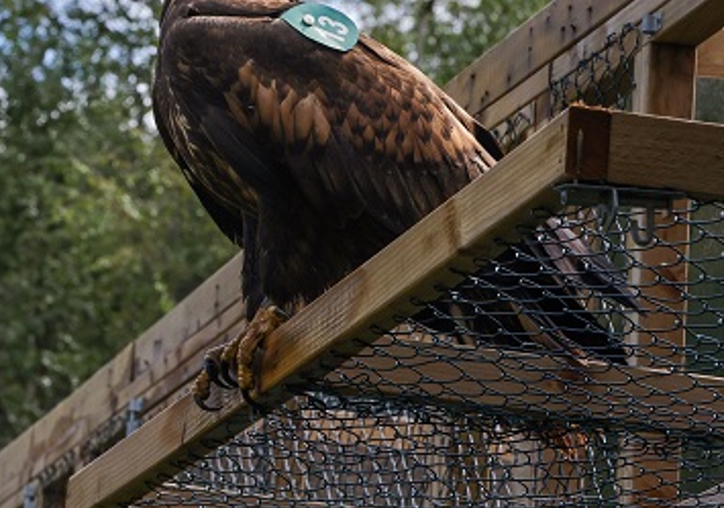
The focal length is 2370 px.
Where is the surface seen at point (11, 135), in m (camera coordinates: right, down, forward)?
(-3.68, -1.24, 24.81)

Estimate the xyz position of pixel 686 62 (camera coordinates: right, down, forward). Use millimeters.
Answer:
(496, -293, 3639)

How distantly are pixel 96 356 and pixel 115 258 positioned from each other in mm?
969

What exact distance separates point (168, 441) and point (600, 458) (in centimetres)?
68

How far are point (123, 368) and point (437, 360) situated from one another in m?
2.32

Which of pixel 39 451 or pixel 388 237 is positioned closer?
pixel 388 237

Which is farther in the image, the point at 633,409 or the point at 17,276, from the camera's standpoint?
the point at 17,276

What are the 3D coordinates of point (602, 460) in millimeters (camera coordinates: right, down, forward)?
(371, 317, 3680)

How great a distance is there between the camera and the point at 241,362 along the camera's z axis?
3317mm

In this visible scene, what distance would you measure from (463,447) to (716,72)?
0.81 m

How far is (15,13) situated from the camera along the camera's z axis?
25695 millimetres

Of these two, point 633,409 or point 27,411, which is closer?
point 633,409

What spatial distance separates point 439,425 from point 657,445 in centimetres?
36

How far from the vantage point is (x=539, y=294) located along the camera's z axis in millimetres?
3057

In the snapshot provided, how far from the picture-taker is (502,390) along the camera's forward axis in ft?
10.0

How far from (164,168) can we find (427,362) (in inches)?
696

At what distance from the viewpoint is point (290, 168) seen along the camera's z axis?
3867mm

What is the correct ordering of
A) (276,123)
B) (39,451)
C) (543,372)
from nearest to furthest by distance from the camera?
(543,372) < (276,123) < (39,451)

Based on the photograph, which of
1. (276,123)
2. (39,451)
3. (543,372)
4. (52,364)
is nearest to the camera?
(543,372)

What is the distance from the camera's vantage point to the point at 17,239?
23.0 meters

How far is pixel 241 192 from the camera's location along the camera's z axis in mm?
4042

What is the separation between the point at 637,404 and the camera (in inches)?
120

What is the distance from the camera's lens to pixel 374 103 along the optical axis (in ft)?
12.3
